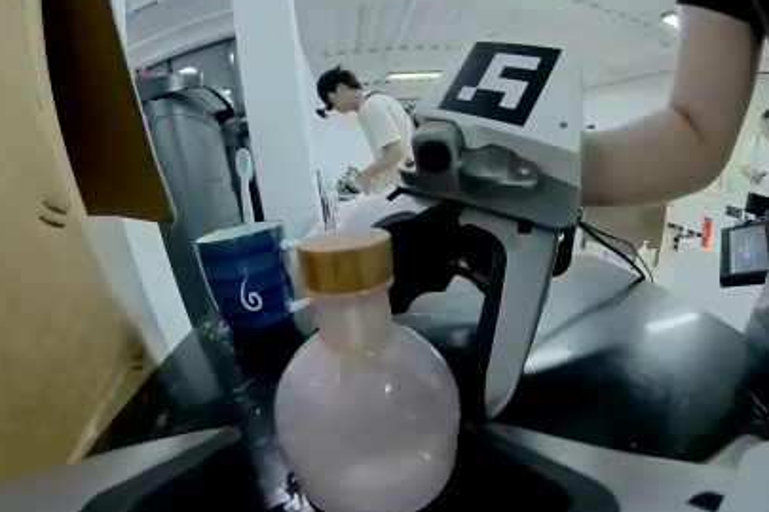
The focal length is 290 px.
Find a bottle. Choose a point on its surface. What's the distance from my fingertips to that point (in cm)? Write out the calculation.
Where the fingertips would meet: at (375, 415), depth ≈ 11.0 cm
Bottle: at (365, 414), depth ≈ 9.7 cm
Forward = object depth - fingertip depth = 9.7 - 11.0 = -1.3 cm
Right of the fingertips ≈ -0.5 cm
Down from the fingertips ≈ -0.7 cm
Total distance = sqrt(forward^2 + right^2 + down^2) = sqrt((-1.3)^2 + (-0.5)^2 + (-0.7)^2) = 1.6 cm
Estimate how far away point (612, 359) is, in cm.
15.2
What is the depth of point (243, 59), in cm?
98.6
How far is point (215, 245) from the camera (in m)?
0.198
